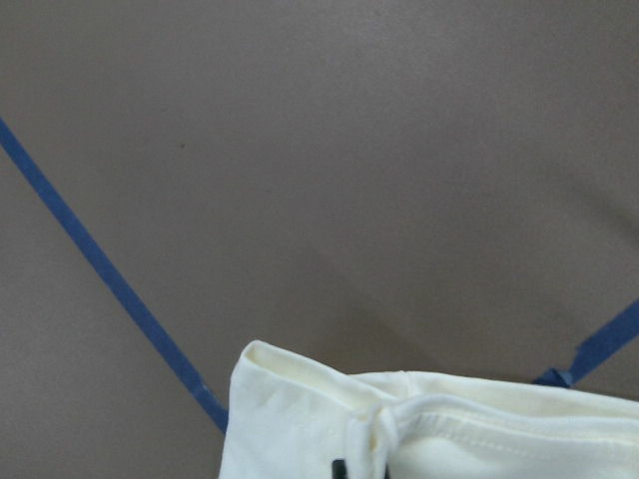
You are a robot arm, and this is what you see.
Q: Pixel 444,160 and pixel 341,226: distance? In mm, please. A rough figure will do. Just the number.
A: 52
Q: Pixel 36,211 and pixel 553,281: distance? In mm, please. A rough figure will do. Just the number.
A: 258
Q: Pixel 490,58 and pixel 180,239: distance? In mm, please. A rough figure will do. Just the number.
A: 161
Q: What's the camera's distance to pixel 36,211? In mm, please. A rough figure will do. Just the number.
A: 251
